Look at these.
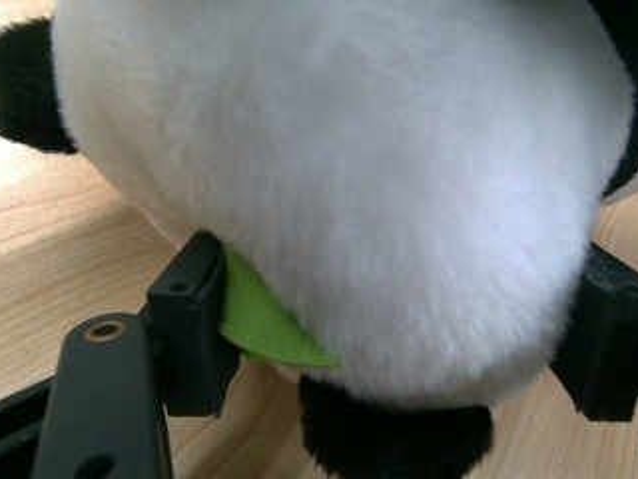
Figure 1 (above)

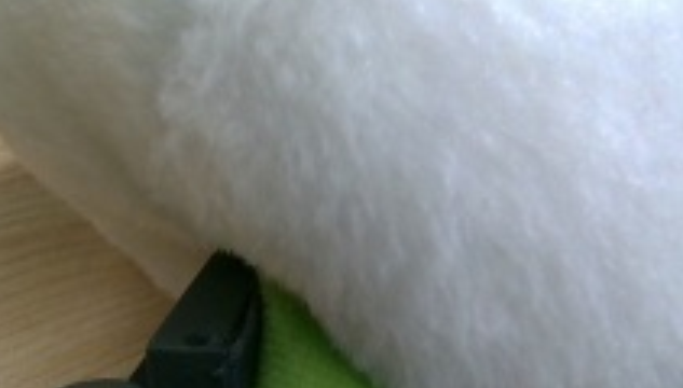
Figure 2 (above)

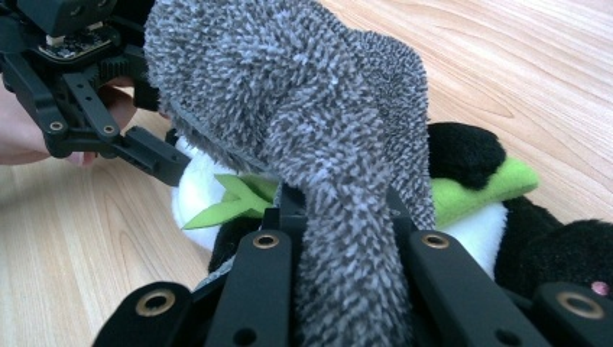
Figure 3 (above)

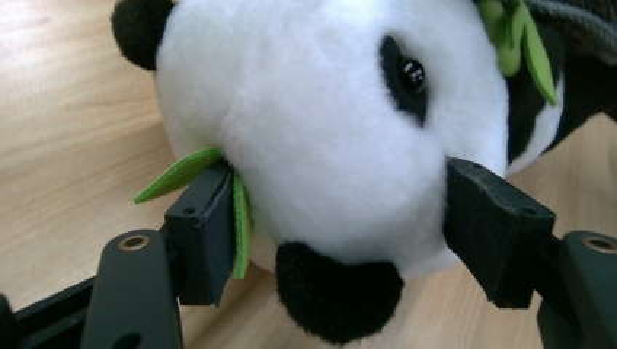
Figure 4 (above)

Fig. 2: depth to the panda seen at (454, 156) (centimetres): 8
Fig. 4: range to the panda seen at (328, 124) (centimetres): 9
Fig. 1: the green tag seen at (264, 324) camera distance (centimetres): 7
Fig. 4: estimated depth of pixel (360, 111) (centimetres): 9
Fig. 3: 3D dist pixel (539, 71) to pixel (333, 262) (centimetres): 26
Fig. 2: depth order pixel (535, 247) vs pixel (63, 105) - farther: pixel (63, 105)
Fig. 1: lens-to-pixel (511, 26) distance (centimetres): 7
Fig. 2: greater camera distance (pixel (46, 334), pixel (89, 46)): pixel (46, 334)
